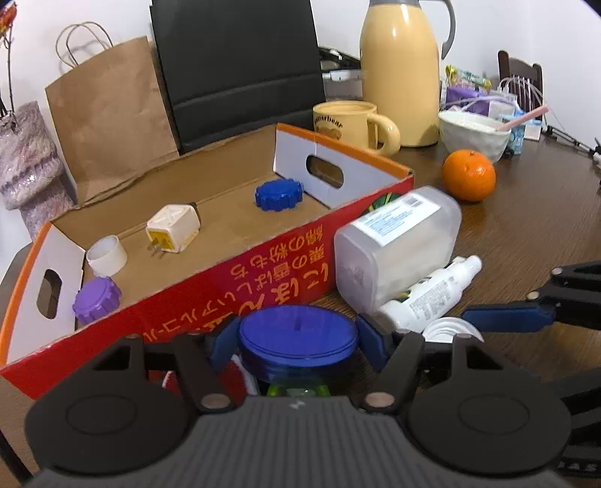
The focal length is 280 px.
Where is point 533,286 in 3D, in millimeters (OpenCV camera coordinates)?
(197, 31, 172)

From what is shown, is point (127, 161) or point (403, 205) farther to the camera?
point (127, 161)

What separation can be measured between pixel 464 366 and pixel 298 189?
0.857ft

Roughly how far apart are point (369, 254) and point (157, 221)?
0.701 ft

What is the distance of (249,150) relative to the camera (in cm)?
34.4

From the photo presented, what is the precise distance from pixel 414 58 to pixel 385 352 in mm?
425

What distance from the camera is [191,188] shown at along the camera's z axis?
328 mm

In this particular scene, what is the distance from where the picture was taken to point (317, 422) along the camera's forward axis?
0.052 meters

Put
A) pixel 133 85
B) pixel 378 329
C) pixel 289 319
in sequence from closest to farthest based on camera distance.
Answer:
1. pixel 378 329
2. pixel 289 319
3. pixel 133 85

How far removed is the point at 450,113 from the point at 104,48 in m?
0.599

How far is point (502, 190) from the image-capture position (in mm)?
291

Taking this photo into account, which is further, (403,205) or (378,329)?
(403,205)

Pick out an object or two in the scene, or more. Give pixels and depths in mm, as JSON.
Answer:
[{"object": "big blue lid", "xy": [299, 334], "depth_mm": 128}, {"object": "red cardboard box", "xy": [233, 270], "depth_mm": 142}, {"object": "blue cap", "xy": [279, 194], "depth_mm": 297}, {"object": "purple cap", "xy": [97, 300], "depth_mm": 198}, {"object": "white plug", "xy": [174, 227], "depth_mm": 251}]

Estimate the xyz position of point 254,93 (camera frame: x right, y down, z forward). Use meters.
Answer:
(-0.069, -0.243, 0.384)

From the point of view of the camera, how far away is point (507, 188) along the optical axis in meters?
0.294

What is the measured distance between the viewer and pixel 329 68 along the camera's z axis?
0.421 metres

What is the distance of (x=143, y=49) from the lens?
30.3 cm

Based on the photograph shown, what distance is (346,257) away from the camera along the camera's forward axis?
0.164 m
